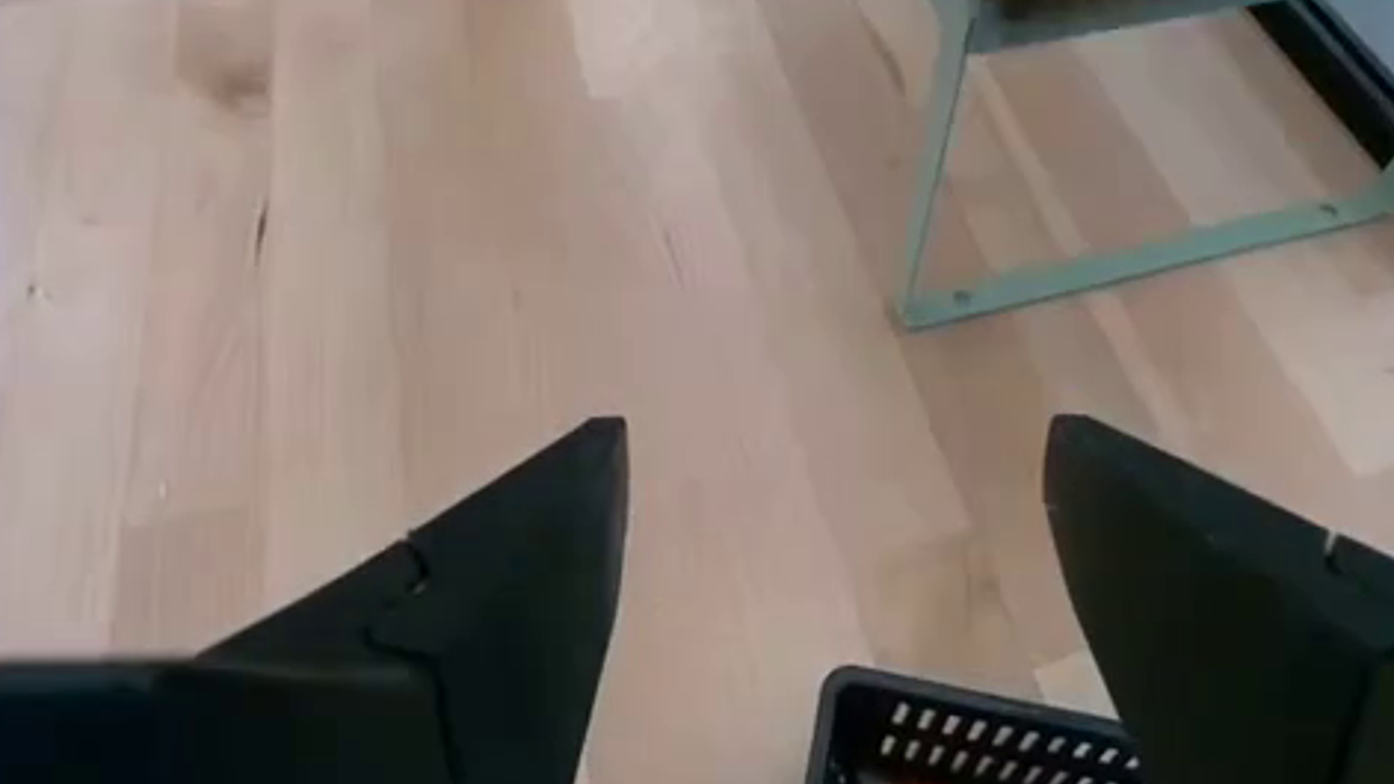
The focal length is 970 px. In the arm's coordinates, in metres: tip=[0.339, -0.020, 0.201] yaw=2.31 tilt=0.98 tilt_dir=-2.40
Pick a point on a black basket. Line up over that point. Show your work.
Black basket: at (1004, 749)
Spot straight below the gripper: (808, 747)
Offset right in the image ~ 0.054 m
Offset up in the image ~ 0.003 m
Image right, in the arm's axes = (cos(yaw), sin(yaw)) = (cos(2.31), sin(2.31)) = (-0.674, 0.739)
Image up, in the arm's axes = (-sin(yaw), cos(yaw)) = (-0.739, -0.674)
Move = offset right * image right + offset up * image up = 0.054 * (-0.674, 0.739) + 0.003 * (-0.739, -0.674) = (-0.039, 0.038) m
Goal = tip + move = (0.339, -0.020) + (-0.039, 0.038) = (0.300, 0.018) m
Distance to move = sqrt((-0.039)**2 + 0.038**2) = 0.054 m
Lined up already (within 0.02 m)? 0.054 >= 0.02, so no
